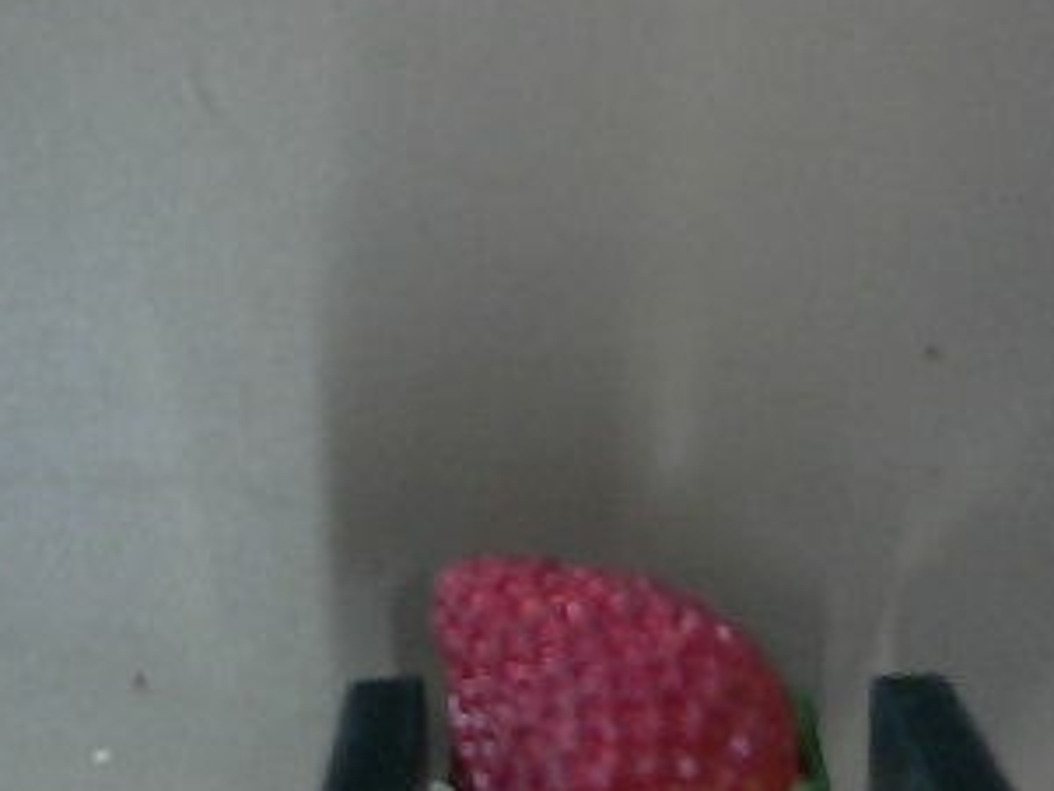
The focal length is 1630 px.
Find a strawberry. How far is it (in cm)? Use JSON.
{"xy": [639, 761], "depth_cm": 13.3}
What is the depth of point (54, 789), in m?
0.158
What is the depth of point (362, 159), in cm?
14.6
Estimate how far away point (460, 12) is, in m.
0.144
